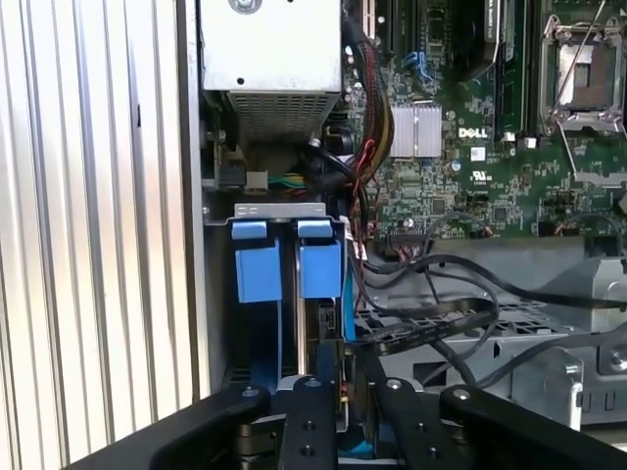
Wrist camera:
Say whether the spot at (66, 216) is located less than 58 centimeters from the camera that shot this. Answer: yes
Give the depth of the spot at (327, 127) relative to the camera. [cm] Just the number. Answer: 30.8
Could you estimate how far the spot at (445, 183) is from the camera? [cm] Just the number. Answer: 33.6
What's the camera depth reading for the spot at (411, 54)? [cm] Just the number. Answer: 31.5
